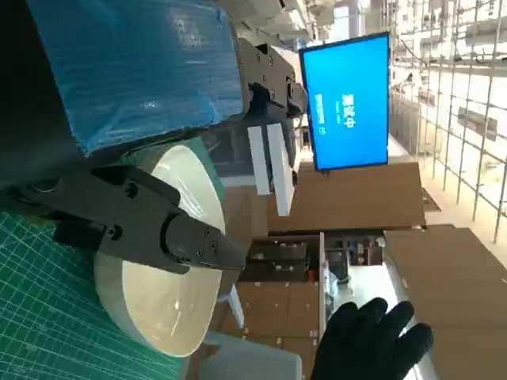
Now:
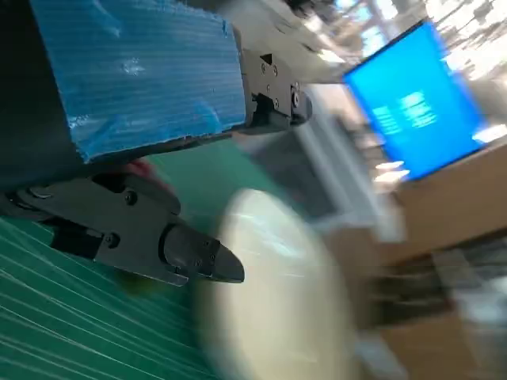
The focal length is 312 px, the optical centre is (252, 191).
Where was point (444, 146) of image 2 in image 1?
[357, 150]
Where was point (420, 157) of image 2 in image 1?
[335, 152]
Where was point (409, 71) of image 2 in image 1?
[354, 72]
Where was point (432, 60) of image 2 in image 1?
[375, 70]
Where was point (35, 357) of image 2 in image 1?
out of view
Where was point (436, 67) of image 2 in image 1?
[376, 78]
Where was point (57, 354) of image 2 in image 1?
out of view
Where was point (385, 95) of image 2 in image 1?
[327, 86]
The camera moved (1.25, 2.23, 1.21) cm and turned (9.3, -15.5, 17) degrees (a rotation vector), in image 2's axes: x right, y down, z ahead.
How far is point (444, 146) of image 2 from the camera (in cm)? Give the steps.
In image 1: (357, 150)
Lens distortion: small
Corrected for the turn = (357, 150) rotated by (-9.3, 15.5, -17) degrees = (447, 153)
Shift in y = 153 − 146 = 7 px, too small to triangulate
Depth ≈ 127.6 cm
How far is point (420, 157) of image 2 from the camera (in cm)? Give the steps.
In image 1: (335, 152)
Lens distortion: small
Corrected for the turn = (335, 152) rotated by (-9.3, 15.5, -17) degrees = (422, 163)
Shift in y = 163 − 157 = 6 px, too small to triangulate
Depth ≈ 131.6 cm
